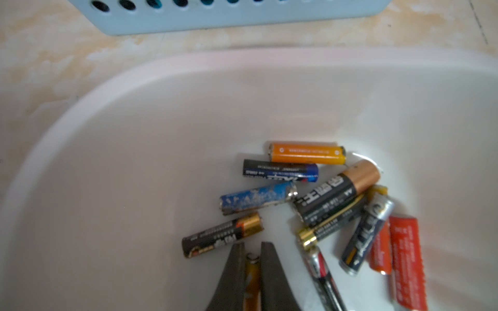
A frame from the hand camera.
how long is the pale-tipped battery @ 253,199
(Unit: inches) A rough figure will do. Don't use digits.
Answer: Two inches
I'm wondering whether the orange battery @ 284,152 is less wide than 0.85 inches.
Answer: Yes
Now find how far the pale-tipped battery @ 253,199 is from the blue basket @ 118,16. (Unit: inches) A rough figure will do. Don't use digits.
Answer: Five inches
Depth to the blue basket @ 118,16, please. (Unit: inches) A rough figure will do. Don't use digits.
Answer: Four inches
